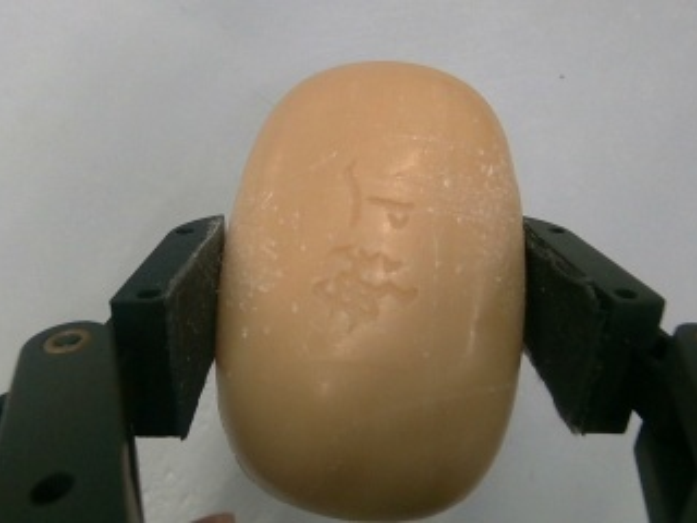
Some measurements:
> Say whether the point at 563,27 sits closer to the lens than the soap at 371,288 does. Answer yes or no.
no
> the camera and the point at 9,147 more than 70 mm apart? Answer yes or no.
yes
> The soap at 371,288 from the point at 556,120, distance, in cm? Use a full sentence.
The distance separating the soap at 371,288 and the point at 556,120 is roughly 13 cm.
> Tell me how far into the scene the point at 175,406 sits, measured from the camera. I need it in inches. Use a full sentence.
The distance between the lens and the point at 175,406 is 3 in.
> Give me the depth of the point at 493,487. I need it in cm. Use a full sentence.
The estimated depth of the point at 493,487 from the camera is 15 cm.
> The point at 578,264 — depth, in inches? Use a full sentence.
The camera sees the point at 578,264 at a depth of 3 in.
